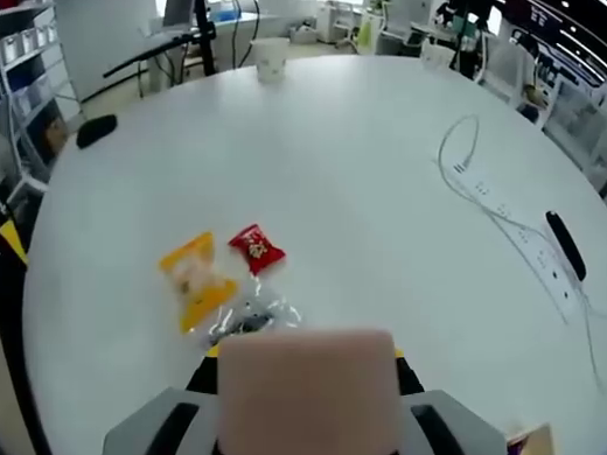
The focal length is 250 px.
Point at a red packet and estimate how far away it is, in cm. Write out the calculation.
Position in the image: (257, 246)
Opposite edges: (244, 259), (269, 240)
Size in the image = √((269 − 244)² + (259 − 240)²) = 31 px
Actual size ≈ 2.5 cm
Depth = focal length × actual size / size in the image = 250 × 2.5 / 31 = 20.2 cm
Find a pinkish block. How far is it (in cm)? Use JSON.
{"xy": [307, 400], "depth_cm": 5.4}
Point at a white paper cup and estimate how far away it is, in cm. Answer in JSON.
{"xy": [270, 57], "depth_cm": 39.2}
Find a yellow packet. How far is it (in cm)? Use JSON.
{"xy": [197, 279], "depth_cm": 15.7}
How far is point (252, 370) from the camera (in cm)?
6.2
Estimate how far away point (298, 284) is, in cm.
18.4
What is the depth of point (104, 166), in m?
0.273
